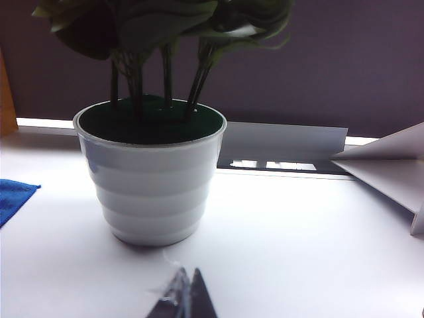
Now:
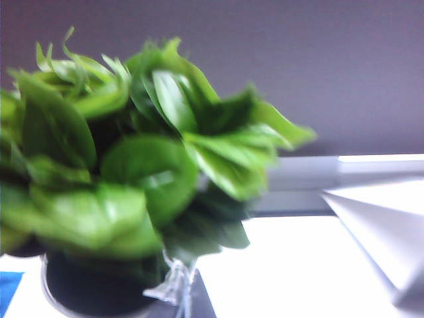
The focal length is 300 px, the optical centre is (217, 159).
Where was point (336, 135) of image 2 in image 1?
[344, 110]
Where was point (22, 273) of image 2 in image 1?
[37, 187]
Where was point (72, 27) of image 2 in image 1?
out of view
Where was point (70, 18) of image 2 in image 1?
out of view
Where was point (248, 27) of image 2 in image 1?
out of view
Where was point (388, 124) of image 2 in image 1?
[391, 102]
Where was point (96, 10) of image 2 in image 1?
out of view
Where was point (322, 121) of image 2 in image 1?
[330, 93]
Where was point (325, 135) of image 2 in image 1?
[333, 109]
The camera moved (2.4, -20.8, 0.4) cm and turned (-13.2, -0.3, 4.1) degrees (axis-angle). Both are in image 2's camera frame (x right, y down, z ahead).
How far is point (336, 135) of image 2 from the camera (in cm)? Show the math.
Match in image 1: (344, 110)
Lens distortion: small
With the camera's turn undone = (344, 110) rotated by (13.2, 0.3, -4.1) degrees = (348, 25)
Parallax in y = 25 - 135 = -110 px
Pixels from centre = 25 - 159 = -134 px
Depth = (focal length * move down - pixels from centre * move ahead) / parallax = (300 * (-20.8) - (-134) * 0.4) / (-110) = (-6240 - (-53.6)) / (-110) = -6186.4 / (-110) = 56.2 cm
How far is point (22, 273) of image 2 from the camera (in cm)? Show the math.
Match in image 1: (37, 187)
Lens distortion: small
With the camera's turn undone = (37, 187) rotated by (13.2, 0.3, -4.1) degrees = (39, 130)
Parallax in y = 130 - 273 = -143 px
Pixels from centre = 130 - 159 = -29 px
Depth = (focal length * move down - pixels from centre * move ahead) / parallax = (300 * (-20.8) - (-29) * 0.4) / (-143) = (-6240 - (-11.6)) / (-143) = -6228.4 / (-143) = 43.6 cm
